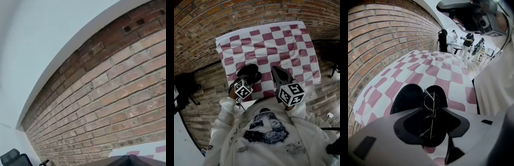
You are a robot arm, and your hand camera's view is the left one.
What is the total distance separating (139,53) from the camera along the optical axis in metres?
0.426

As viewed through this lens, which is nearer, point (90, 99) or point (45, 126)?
point (90, 99)

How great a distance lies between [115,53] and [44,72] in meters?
0.487

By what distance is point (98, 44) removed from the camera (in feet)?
1.918

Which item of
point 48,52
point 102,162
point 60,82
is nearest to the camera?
point 102,162

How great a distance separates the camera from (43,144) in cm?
133.0

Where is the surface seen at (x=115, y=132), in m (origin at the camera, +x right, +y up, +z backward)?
(0.178, -0.298, -0.529)

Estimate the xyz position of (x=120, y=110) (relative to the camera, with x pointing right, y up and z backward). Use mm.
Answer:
(198, -147, -501)

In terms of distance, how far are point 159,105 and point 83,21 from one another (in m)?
0.541

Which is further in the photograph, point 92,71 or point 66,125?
point 66,125

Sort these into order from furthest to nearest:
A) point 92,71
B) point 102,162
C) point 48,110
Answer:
1. point 48,110
2. point 92,71
3. point 102,162

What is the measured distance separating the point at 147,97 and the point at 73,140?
2.410ft

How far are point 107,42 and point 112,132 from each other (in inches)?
21.03

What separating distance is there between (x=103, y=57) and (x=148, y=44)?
0.246 meters

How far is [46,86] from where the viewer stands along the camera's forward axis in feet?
3.269

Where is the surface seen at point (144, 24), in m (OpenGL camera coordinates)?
(0.260, 0.308, -0.408)

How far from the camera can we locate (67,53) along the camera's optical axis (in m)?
0.640

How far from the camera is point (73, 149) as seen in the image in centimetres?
84.7

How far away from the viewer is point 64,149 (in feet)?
3.150

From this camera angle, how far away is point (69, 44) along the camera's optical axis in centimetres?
56.7

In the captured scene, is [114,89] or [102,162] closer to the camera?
[102,162]

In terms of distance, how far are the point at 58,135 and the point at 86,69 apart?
0.737m

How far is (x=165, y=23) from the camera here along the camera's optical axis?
0.337m
